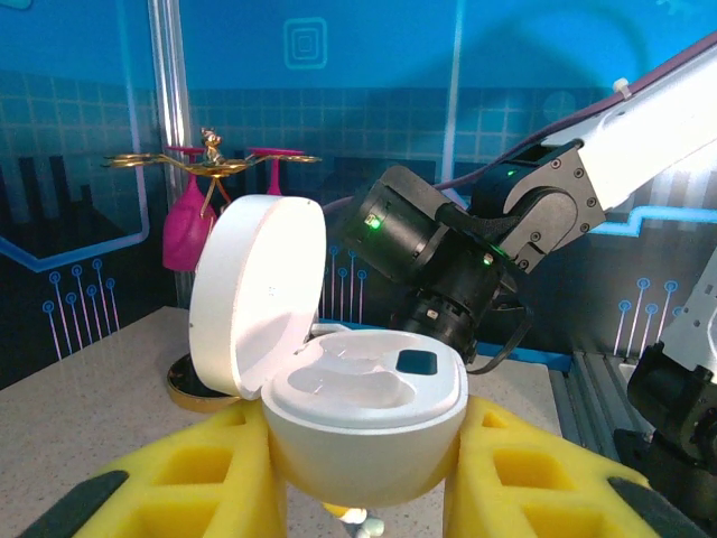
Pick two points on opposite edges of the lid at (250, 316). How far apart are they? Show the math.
Actual size ≈ 3.7 cm
Endpoints: (233, 394), (277, 197)
Size in the image = √((277 − 233)² + (394 − 197)²) = 202 px
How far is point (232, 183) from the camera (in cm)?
81.5
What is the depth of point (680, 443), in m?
0.352
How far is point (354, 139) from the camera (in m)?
0.725
